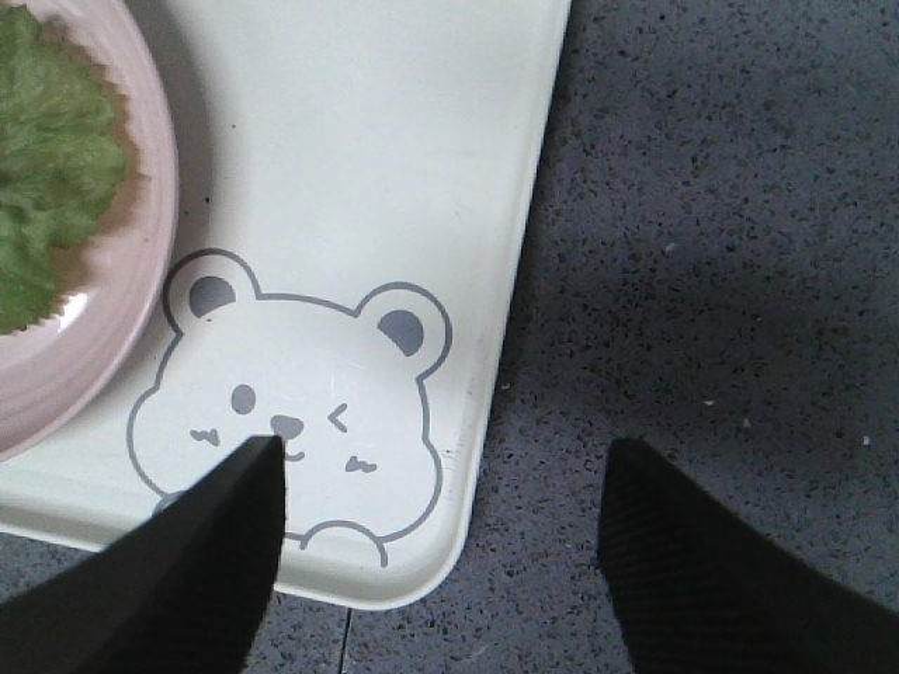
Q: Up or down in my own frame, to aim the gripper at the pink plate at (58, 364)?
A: down
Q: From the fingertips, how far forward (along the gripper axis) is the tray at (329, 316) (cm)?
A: 12.7 centimetres
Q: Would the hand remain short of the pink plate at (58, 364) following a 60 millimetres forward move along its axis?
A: yes
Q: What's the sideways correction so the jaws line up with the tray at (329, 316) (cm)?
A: left by 4.0 centimetres
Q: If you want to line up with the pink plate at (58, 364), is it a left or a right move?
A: left
